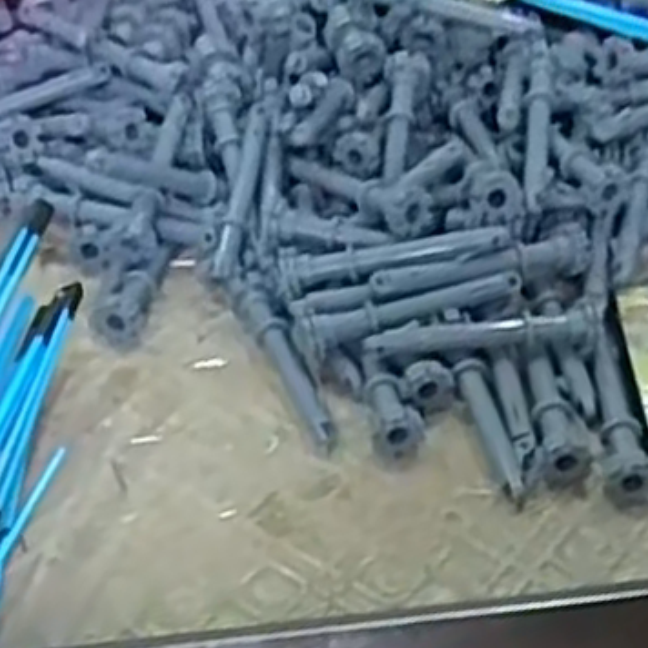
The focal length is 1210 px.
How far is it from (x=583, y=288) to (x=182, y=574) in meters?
0.218

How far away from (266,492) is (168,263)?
149mm

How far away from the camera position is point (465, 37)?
24.42 inches

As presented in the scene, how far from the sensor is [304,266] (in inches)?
20.18

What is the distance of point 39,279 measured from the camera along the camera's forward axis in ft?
1.875

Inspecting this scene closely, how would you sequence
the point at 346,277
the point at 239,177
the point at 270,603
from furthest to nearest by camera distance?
1. the point at 239,177
2. the point at 346,277
3. the point at 270,603

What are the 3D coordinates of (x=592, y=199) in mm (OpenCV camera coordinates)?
(117, -54, 534)

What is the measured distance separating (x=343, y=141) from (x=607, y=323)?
0.156 meters

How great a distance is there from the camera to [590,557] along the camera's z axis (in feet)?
1.396

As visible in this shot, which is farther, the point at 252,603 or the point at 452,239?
the point at 452,239

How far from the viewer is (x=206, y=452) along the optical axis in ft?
1.547

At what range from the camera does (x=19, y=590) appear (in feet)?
1.392

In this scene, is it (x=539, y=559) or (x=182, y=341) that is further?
(x=182, y=341)

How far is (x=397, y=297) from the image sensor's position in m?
0.498

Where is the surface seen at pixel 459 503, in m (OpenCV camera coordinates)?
(0.051, 0.067, 0.446)

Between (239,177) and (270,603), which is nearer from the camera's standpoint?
(270,603)

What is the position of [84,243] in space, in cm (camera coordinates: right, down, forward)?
(-10.9, -3.6, 56.2)

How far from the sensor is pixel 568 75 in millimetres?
595

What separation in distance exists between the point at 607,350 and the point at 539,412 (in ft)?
0.170

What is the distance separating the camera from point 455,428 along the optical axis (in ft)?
1.571

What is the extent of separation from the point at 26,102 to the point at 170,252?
119mm

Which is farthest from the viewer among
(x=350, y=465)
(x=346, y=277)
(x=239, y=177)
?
(x=239, y=177)

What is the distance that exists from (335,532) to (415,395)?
2.77 inches
